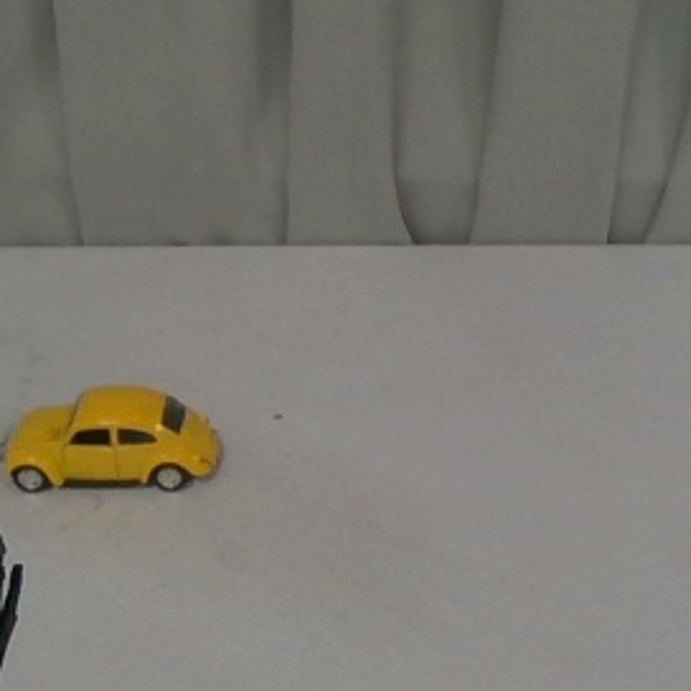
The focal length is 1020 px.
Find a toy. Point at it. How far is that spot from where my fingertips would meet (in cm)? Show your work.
Where the fingertips would meet: pixel (370, 529), depth: about 10.0 cm
Toy: pixel (123, 435), depth: about 45.8 cm
Forward = object depth - fingertip depth = 45.8 - 10.0 = 35.8 cm
Right of the fingertips: about -8.4 cm
Down from the fingertips: about 3.8 cm
Total distance = sqrt(forward^2 + right^2 + down^2) = sqrt(35.8^2 + (-8.4)^2 + 3.8^2) = 37.0 cm
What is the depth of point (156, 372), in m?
0.582
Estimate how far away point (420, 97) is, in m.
0.627
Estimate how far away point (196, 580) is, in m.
0.437
